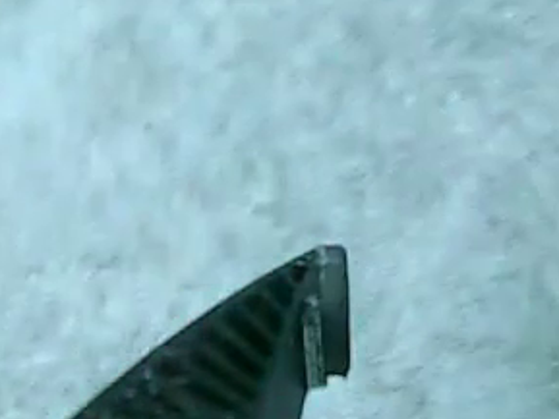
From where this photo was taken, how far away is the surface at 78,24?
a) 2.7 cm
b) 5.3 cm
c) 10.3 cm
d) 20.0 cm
d)
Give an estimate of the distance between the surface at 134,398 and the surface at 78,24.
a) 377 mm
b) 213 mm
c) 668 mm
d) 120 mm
d)
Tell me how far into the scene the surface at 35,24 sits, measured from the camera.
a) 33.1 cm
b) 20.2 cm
b)
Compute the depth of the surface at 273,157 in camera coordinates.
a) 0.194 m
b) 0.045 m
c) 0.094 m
a)
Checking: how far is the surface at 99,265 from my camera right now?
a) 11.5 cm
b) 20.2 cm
b)
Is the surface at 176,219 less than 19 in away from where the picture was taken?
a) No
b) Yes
b)
